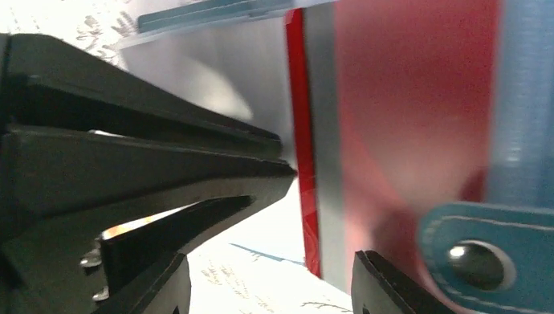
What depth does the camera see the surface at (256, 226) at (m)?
0.152 meters
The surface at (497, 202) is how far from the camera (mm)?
76 millimeters
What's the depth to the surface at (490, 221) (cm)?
7.5 centimeters
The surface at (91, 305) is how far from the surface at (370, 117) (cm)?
8.9 centimeters
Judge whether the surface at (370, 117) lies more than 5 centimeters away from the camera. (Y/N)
Y
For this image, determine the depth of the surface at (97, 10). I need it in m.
0.171 meters
